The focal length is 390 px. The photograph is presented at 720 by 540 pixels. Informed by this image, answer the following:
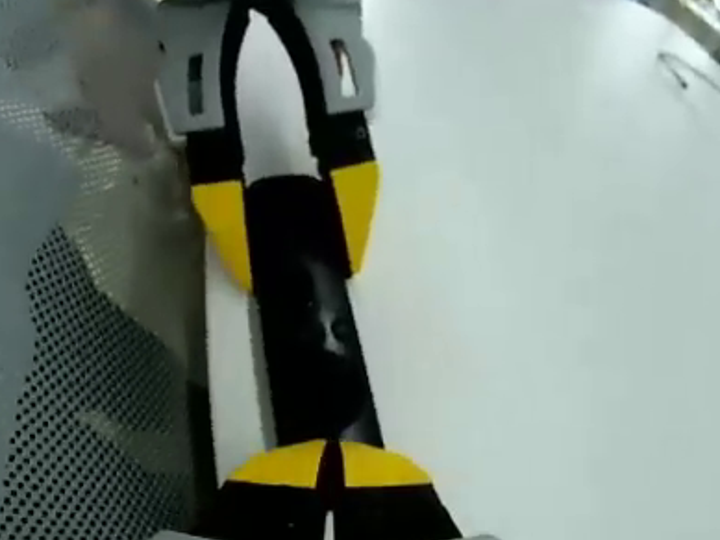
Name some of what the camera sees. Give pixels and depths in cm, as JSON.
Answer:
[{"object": "remote", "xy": [304, 304], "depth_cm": 15.4}]

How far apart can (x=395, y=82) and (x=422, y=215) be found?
0.13m

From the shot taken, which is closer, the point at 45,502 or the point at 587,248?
the point at 45,502

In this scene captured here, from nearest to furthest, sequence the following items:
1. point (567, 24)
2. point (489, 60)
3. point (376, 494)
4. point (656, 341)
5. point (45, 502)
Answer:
point (376, 494) → point (45, 502) → point (656, 341) → point (489, 60) → point (567, 24)

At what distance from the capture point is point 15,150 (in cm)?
14.1

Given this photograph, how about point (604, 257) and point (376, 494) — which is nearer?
point (376, 494)

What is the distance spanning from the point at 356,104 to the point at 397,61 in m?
0.18

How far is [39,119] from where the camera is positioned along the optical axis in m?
0.15

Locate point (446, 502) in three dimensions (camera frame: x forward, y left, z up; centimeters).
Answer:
(13.7, -3.7, -9.4)

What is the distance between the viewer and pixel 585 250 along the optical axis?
0.682 feet

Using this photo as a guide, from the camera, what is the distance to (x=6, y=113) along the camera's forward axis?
0.434 feet

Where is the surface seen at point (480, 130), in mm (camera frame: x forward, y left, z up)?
(252, -85, 96)

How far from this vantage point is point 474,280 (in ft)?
0.62

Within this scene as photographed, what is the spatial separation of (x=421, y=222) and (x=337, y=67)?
9.3cm

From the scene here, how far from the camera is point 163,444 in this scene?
0.518 ft

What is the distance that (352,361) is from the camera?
0.14 metres

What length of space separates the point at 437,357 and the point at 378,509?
102 millimetres

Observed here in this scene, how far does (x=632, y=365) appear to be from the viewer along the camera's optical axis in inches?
6.82
